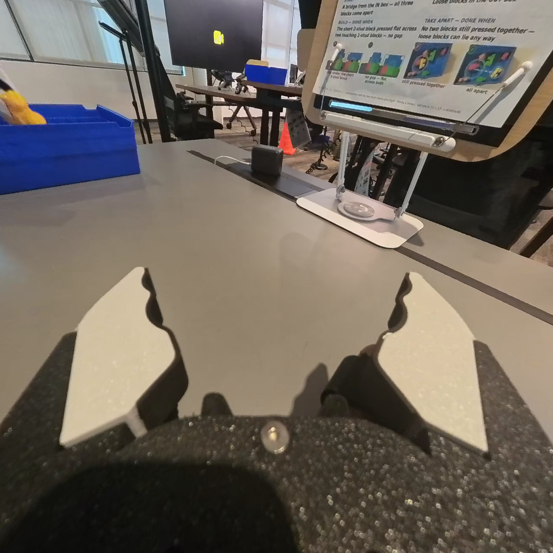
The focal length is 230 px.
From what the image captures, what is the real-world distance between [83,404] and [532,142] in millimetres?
1117

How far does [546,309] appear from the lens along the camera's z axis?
1.016 ft

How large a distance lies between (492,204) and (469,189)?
3.64 inches

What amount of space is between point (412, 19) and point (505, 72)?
0.443ft

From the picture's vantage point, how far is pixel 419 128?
32.4 centimetres

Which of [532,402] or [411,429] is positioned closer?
[411,429]

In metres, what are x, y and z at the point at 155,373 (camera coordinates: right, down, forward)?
(-0.034, 0.027, 0.065)

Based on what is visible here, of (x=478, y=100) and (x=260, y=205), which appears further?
(x=260, y=205)

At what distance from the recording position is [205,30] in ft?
10.918

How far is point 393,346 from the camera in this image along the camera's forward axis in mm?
75

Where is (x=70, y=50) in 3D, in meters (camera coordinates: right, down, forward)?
(-3.035, -3.333, 3.427)

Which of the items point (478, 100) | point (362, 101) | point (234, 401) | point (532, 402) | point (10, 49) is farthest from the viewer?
point (10, 49)

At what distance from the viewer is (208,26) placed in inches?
130.70

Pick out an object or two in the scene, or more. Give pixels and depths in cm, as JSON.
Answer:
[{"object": "white stand", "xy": [359, 221], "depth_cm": 44.9}, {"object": "board", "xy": [419, 60], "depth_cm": 30.2}, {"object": "held yellow block", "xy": [21, 112], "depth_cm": 40.7}, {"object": "grey table", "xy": [239, 254], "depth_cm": 33.9}, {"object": "small black box", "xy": [266, 160], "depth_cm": 58.4}]

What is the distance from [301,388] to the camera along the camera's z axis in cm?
20.1

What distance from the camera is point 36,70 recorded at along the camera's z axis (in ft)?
10.709

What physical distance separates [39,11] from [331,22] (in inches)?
206.94

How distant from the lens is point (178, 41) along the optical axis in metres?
3.191
